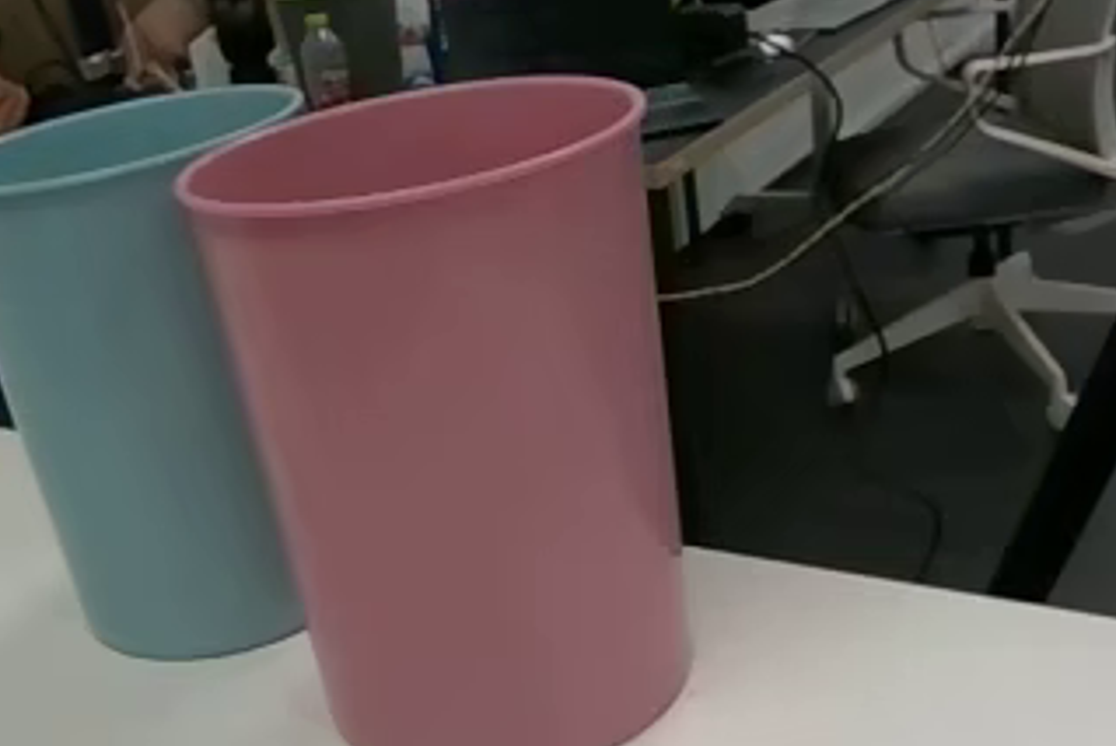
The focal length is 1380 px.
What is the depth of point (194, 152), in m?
0.539
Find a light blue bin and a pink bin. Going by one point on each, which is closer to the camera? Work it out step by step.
Light blue bin: pixel (85, 281), depth ≈ 53.1 cm
Pink bin: pixel (453, 376), depth ≈ 43.1 cm
Depths: 43.1 < 53.1
Answer: pink bin
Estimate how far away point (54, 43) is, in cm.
151.4
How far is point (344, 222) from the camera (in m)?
0.406
